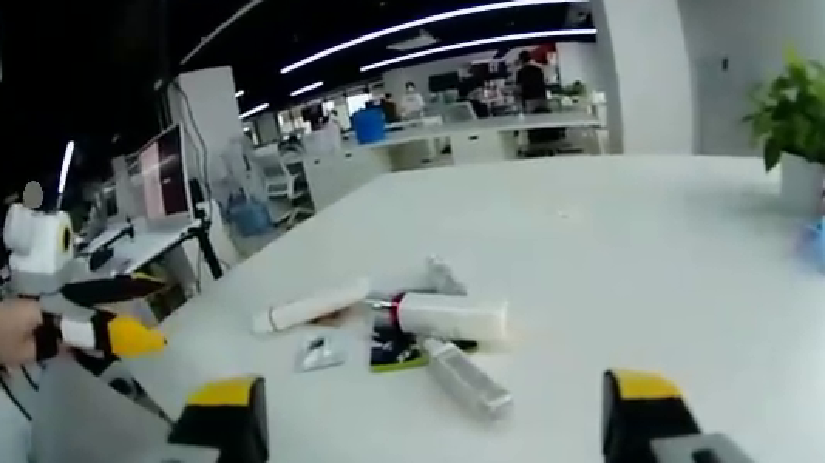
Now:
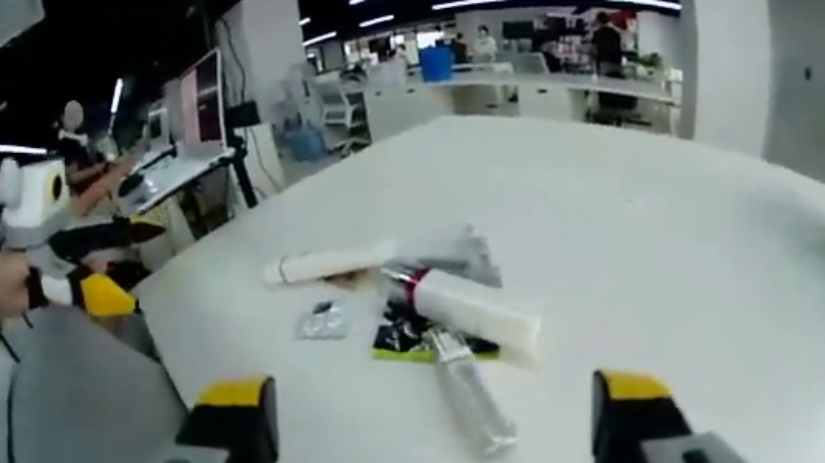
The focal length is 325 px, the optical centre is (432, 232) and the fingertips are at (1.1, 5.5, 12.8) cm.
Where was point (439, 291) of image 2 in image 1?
[418, 307]
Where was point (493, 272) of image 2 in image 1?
[459, 288]
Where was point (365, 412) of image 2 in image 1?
[375, 415]
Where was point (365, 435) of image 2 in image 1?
[379, 433]
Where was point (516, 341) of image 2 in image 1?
[490, 333]
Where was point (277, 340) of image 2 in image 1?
[279, 376]
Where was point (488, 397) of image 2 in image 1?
[480, 372]
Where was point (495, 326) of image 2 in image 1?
[470, 326]
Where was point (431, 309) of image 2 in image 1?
[414, 323]
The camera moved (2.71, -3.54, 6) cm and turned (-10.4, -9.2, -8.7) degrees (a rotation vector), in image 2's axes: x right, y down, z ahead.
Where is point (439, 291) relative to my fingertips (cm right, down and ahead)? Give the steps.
In image 1: (418, 307)
Lens distortion: small
With the camera's turn undone = (418, 307) rotated by (10.4, 9.2, 8.7) degrees = (463, 248)
Parallax in y = 248 - 291 = -43 px
Pixels from centre = 248 - 232 = 16 px
Depth = (focal length * move down - pixels from centre * move ahead) / parallax = (325 * (-3.54) - 16 * 6) / (-43) = (-1150.5 - 96) / (-43) = -1246.5 / (-43) = 29.0 cm
Right of the camera = (x - centre x) * depth / focal length = (439 - 432) * 29.0 / 325 = 0.6 cm
Down from the camera = (y - centre y) * depth / focal length = (291 - 232) * 29.0 / 325 = 5.3 cm
From the fingertips = (right, down, depth) - fingertips = (0.6, 5.3, 29.0) - (1.1, 5.5, 12.8) = (-0.5, -0.2, 16.2) cm
Between the fingers? no
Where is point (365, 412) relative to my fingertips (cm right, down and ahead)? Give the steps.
In image 1: (375, 415)
Lens distortion: significant, but it mostly cancels in the depth
With the camera's turn undone = (375, 415) rotated by (10.4, 9.2, 8.7) degrees = (410, 336)
Parallax in y = 336 - 412 = -76 px
Pixels from centre = 336 - 232 = 104 px
Depth = (focal length * move down - pixels from centre * move ahead) / parallax = (325 * (-3.54) - 104 * 6) / (-76) = (-1150.5 - 624) / (-76) = -1774.5 / (-76) = 23.3 cm
Right of the camera ≈ -5.5 cm
Down from the camera ≈ 14.8 cm
From the fingertips = (right, down, depth) - fingertips = (-5.5, 14.8, 23.3) - (1.1, 5.5, 12.8) = (-6.6, 9.3, 10.5) cm
Between the fingers? no
